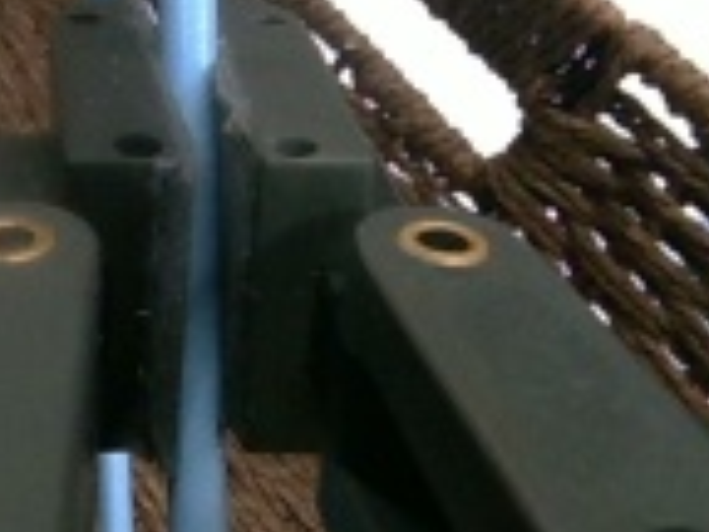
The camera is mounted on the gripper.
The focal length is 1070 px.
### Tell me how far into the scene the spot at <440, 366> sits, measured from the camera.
0.071 m

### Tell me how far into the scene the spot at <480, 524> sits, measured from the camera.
0.066 m

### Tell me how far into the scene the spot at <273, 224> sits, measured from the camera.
0.088 m

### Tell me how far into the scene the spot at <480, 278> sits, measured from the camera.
0.081 m

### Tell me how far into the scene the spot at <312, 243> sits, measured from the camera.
0.090 m

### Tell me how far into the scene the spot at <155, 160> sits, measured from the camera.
0.085 m

